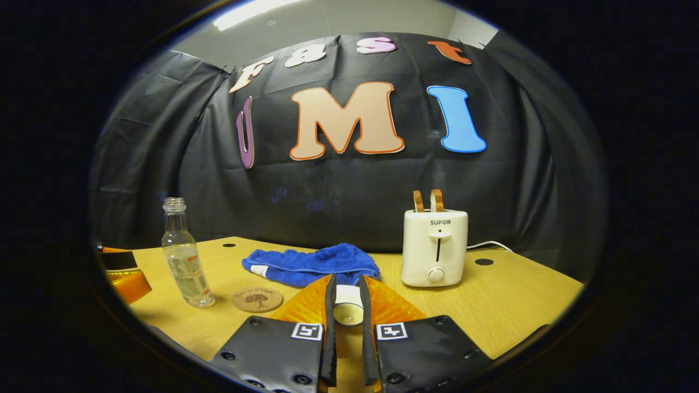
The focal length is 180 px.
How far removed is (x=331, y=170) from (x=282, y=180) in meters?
0.196

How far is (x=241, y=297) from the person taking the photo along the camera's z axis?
23.0cm

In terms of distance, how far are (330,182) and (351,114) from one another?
0.270 meters

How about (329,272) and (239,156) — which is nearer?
(329,272)

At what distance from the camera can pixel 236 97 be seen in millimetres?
662

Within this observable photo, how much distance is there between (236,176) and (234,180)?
0.029m

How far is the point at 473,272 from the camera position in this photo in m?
0.313

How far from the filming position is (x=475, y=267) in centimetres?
33.4

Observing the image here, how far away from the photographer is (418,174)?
0.491 metres

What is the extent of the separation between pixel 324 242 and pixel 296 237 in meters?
0.116

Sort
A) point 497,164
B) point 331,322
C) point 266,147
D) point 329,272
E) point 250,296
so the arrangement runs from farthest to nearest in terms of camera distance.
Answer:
point 266,147 → point 497,164 → point 329,272 → point 250,296 → point 331,322

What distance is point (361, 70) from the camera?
1.665 feet

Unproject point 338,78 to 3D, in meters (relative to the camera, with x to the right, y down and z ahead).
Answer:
(-0.046, -0.549, 0.528)

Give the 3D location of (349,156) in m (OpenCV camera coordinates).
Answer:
(-0.002, -0.158, 0.531)

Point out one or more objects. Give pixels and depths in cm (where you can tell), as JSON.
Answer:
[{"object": "teacup lid", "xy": [348, 313]}, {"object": "white toaster", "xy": [434, 248], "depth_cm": 27.5}]

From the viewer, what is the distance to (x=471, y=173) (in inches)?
17.35

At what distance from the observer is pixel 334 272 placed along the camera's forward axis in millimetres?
335

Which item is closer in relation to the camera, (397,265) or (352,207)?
(397,265)
